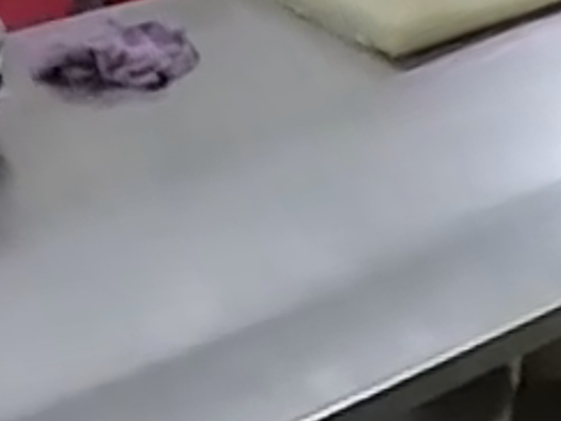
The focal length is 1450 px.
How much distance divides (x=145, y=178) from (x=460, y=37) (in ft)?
1.404

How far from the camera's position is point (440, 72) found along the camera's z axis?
152.5cm

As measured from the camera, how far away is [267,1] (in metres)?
1.668

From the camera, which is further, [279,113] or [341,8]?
[341,8]

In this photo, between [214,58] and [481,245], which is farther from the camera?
[214,58]

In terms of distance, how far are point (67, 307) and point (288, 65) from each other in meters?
0.450

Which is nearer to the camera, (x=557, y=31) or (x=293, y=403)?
(x=293, y=403)

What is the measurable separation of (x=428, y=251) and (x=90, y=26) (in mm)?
502

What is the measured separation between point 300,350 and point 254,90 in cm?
47.6

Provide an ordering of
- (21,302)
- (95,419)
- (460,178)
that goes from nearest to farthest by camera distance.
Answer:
(95,419) < (21,302) < (460,178)

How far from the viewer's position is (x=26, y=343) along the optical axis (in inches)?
46.94

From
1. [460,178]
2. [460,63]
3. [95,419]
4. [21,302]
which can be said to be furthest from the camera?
[460,63]

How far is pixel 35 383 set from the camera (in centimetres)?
118.0

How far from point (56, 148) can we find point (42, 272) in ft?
0.741

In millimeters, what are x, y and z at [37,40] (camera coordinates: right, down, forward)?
(-256, -180, 1525)

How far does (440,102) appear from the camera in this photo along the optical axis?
4.803 feet

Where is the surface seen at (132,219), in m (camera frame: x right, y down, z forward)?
(-0.132, 0.008, 1.288)

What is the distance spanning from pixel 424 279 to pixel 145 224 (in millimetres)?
254

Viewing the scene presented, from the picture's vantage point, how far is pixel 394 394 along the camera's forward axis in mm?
1093

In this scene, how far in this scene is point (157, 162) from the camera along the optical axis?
1.421 meters

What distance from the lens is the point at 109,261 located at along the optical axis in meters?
1.248

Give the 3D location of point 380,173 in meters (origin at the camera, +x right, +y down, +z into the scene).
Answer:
(0.093, -0.034, 1.342)

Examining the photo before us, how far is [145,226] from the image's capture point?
1.282 m
